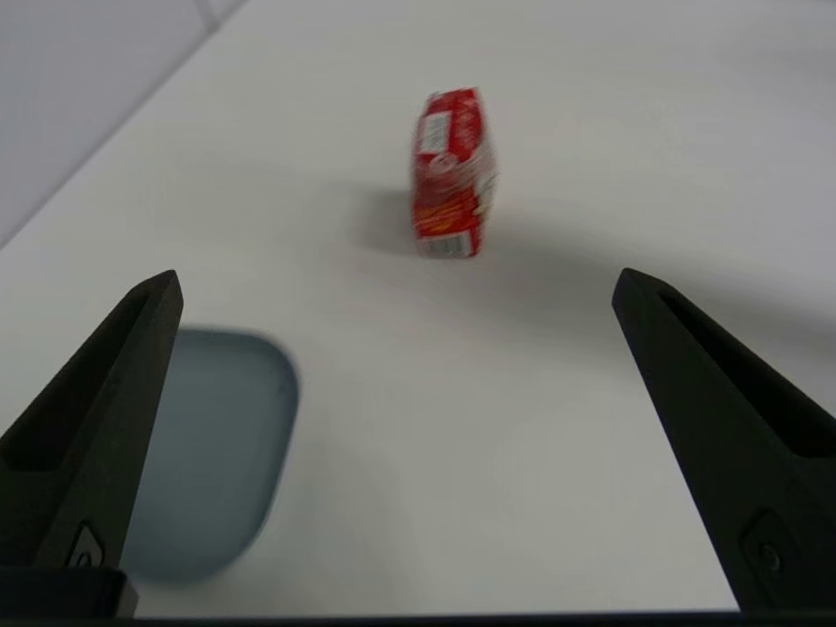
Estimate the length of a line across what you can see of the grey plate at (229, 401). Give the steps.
Real span ≈ 13.8 cm
Edges: (185, 581), (246, 334)
Span in pixels = √((246 − 185)² + (581 − 334)²) = 254 px
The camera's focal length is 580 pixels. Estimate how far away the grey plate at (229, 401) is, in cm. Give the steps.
Depth = focal length × real span ÷ span in pixels = 580 × 13.8 ÷ 254 = 31.5 cm
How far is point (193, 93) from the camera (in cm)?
51.7
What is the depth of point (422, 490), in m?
0.275
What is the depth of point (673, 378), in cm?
10.1
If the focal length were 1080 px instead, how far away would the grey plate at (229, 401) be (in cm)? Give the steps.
Depth = focal length × real span ÷ span in pixels = 1080 × 13.8 ÷ 254 = 58.7 cm
